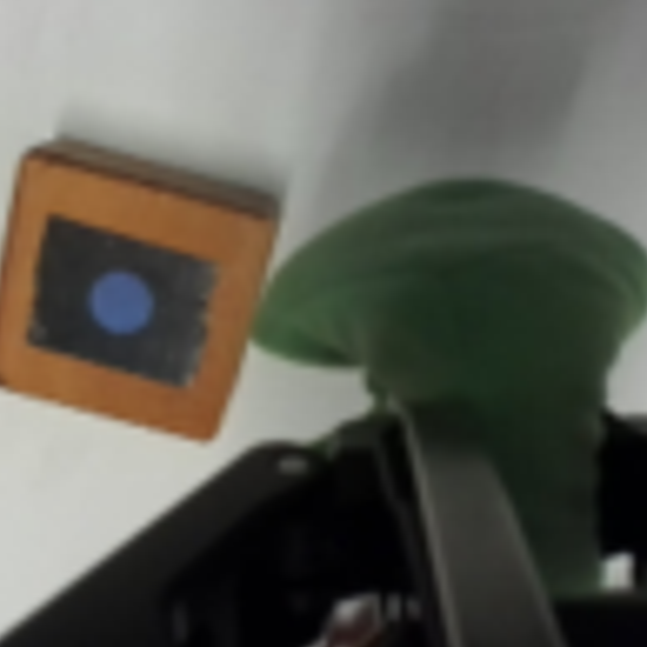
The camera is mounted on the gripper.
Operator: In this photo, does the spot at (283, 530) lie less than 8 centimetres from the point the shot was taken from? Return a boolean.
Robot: false
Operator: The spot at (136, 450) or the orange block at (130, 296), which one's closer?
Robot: orange block at (130, 296)
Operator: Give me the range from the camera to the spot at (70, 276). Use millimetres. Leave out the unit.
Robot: 275
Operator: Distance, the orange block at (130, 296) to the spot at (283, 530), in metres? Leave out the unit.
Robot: 0.186
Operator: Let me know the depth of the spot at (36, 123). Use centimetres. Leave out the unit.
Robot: 29.6
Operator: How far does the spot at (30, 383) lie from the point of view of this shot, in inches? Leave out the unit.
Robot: 11.3
